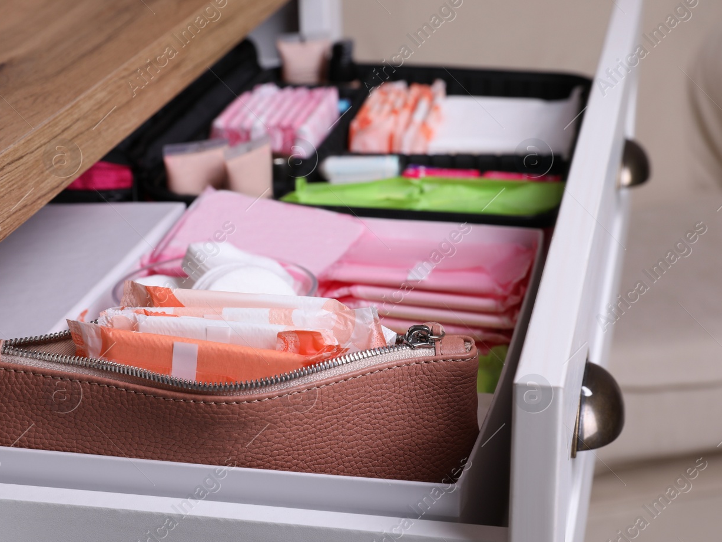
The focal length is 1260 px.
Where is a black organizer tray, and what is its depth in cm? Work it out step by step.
Pixel: (288, 168)
Endpoints: (107, 157), (578, 126)
Size in pixels = √((578 - 107)² + (157 - 126)²) = 472 px
True size ≈ 30.0 cm
Depth = focal length × true size / size in pixels = 1260 × 30.0 / 472 = 80.1 cm
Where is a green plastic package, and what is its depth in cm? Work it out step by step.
Pixel: (434, 194)
Endpoints: (282, 197), (562, 197)
Size in pixels = 562 - 282 = 280 px
True size ≈ 15.7 cm
Depth = focal length × true size / size in pixels = 1260 × 15.7 / 280 = 70.7 cm
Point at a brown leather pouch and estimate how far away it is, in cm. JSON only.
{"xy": [242, 417], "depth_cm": 47.6}
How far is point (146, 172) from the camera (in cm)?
71.2
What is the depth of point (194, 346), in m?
0.491
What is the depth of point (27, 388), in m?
0.489
